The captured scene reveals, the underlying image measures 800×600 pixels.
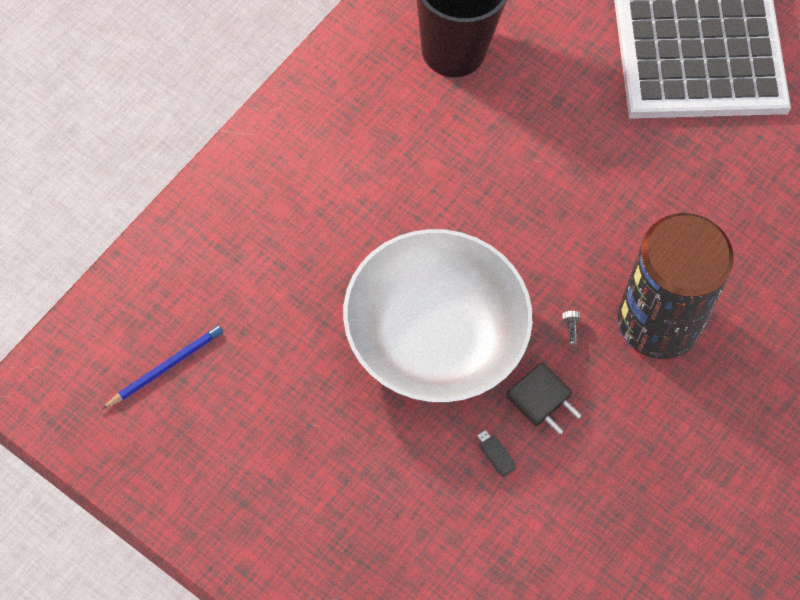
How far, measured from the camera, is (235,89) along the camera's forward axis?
2507mm

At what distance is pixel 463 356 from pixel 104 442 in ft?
0.901

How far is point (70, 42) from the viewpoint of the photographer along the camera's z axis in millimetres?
2525

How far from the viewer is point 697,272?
1344mm

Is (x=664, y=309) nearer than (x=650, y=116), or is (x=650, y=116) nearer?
(x=664, y=309)

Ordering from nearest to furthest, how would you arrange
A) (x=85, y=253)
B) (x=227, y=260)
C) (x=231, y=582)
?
(x=231, y=582) → (x=227, y=260) → (x=85, y=253)

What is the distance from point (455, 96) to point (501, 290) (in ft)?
0.609

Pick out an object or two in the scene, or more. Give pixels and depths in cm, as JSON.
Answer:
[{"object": "plug", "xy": [541, 396], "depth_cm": 141.6}, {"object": "bowl", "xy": [437, 315], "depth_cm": 145.1}]

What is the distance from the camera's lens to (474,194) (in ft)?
4.921

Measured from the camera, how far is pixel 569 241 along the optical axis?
1487mm

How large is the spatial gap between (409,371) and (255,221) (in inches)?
6.82

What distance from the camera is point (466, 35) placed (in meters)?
1.471

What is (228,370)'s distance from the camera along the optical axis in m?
1.428

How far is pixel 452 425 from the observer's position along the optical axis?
1418 millimetres

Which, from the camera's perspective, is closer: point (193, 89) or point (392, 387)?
point (392, 387)

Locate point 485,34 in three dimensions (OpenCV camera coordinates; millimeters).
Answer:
(67, -207, 1483)

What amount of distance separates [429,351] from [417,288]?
0.052 metres

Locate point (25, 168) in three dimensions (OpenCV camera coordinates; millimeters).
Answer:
(-480, -169, 2443)
